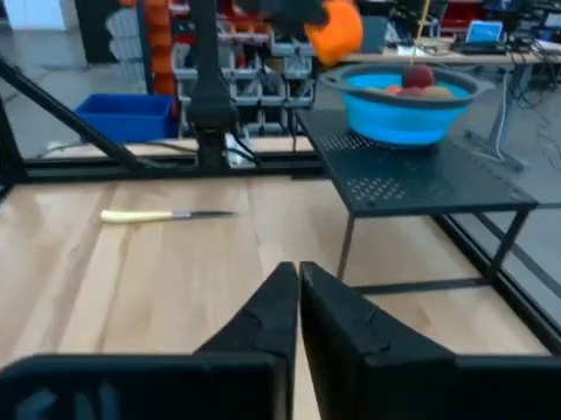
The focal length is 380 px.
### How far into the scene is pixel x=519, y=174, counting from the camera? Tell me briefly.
The estimated depth of pixel x=519, y=174 from the camera is 2.748 m.

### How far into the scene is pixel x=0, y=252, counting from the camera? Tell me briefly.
The estimated depth of pixel x=0, y=252 from the camera is 0.503 m.

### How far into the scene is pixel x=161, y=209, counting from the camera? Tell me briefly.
The estimated depth of pixel x=161, y=209 from the camera is 0.617 m.

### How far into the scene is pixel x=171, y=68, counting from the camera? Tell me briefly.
The estimated depth of pixel x=171, y=68 from the camera is 2.499 m.

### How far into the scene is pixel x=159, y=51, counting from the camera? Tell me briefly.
The estimated depth of pixel x=159, y=51 from the camera is 2.463 m.

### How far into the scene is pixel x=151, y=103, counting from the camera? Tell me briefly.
The estimated depth of pixel x=151, y=103 from the camera is 2.356 m.

